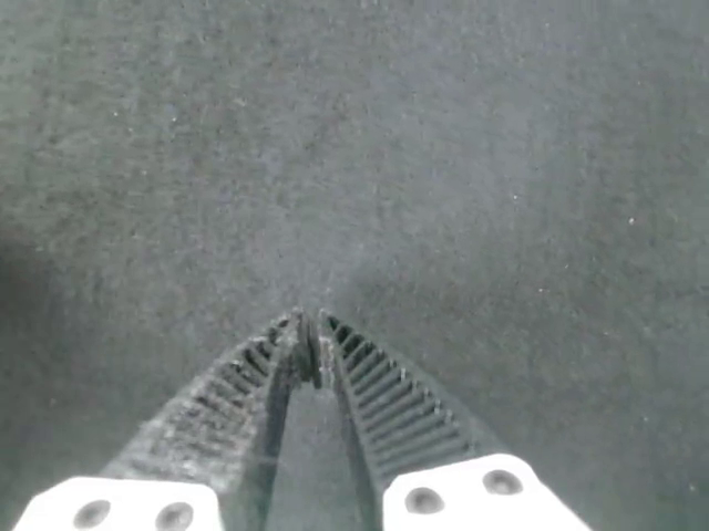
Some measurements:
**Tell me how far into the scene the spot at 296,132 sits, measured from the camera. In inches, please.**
6.0 in

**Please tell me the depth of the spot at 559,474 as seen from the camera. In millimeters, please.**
146 mm

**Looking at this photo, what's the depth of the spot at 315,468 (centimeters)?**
14.3 cm

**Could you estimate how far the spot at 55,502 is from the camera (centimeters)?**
7.2 cm

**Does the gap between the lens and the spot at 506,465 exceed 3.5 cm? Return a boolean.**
true

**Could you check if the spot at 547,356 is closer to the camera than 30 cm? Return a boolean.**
true

